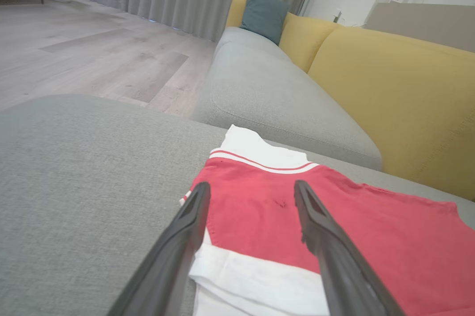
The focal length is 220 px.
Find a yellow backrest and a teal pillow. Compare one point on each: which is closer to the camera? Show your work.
Yellow backrest: pixel (439, 100), depth: about 57.2 cm
Teal pillow: pixel (265, 11), depth: about 224.7 cm
Compare the depths: 57.2 < 224.7
Closer to the camera: yellow backrest
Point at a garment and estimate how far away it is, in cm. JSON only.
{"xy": [435, 262], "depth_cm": 24.0}
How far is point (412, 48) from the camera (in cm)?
71.8
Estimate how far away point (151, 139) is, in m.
0.266
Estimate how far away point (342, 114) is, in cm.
78.0
